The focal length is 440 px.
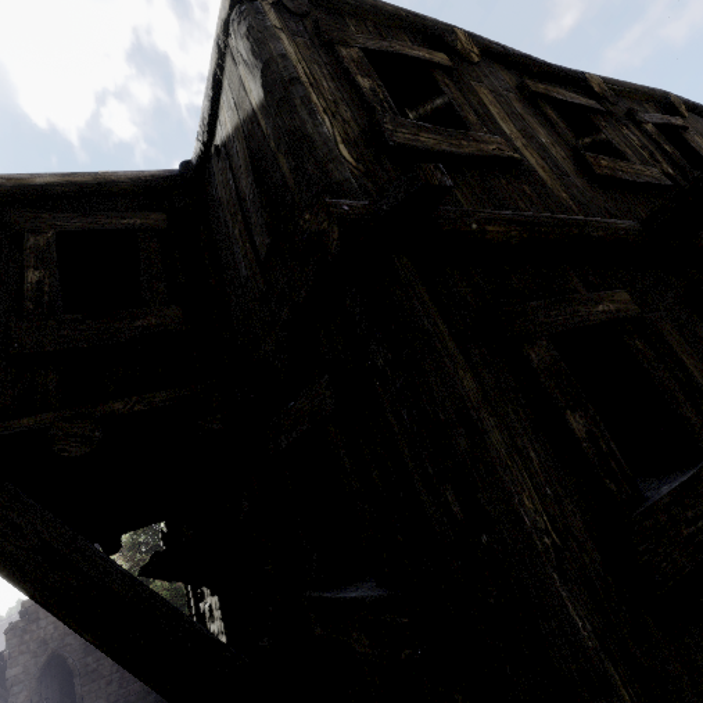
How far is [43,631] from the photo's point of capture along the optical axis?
22680 mm

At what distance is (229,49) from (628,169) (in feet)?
12.6

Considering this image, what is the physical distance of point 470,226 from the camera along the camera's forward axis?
253 centimetres

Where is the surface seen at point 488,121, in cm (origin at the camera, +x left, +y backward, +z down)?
(-121, -394, -200)

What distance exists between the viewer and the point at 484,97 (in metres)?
4.19

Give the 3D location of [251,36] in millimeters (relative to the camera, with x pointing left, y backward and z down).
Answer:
(691, -3202, -2194)

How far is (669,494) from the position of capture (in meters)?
2.05

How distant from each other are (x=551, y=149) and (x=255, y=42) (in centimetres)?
271

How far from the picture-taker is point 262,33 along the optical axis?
10.3 feet

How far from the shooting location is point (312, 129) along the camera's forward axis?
8.75ft

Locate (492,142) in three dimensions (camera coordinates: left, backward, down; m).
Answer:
(-1.12, -3.53, -1.63)

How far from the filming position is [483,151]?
3.34 metres

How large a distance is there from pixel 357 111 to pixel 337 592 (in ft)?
10.3

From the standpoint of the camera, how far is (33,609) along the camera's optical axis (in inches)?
906

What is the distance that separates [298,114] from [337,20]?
1.73 m

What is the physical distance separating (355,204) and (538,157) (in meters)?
2.59

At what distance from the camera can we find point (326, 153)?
257 centimetres
